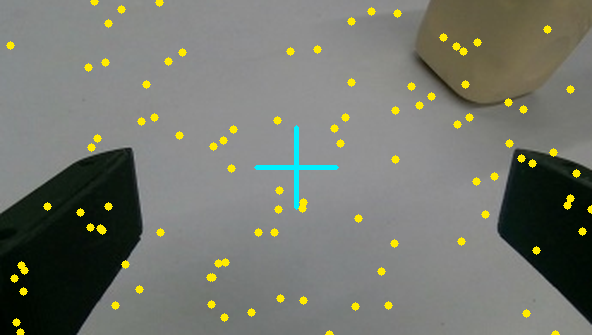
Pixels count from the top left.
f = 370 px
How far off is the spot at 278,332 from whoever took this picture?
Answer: around 16.2cm
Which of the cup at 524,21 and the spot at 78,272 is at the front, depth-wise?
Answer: the spot at 78,272
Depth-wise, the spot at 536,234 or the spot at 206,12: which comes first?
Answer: the spot at 536,234
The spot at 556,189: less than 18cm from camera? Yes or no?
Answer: yes
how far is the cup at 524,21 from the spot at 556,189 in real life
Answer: around 17.6cm
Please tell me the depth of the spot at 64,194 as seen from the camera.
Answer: around 6.9cm
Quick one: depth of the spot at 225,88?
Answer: around 25.0cm
